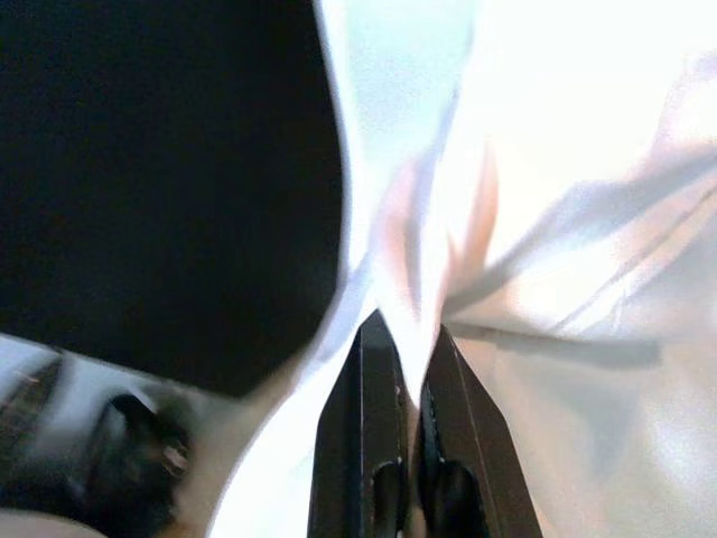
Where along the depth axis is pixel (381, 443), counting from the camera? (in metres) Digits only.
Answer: 0.069
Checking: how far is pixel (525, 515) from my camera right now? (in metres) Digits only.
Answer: 0.066
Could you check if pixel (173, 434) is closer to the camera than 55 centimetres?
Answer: No.
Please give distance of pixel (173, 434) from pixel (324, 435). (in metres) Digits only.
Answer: 0.860
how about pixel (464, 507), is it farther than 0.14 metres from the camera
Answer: No.
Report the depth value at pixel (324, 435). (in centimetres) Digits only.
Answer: 6.8
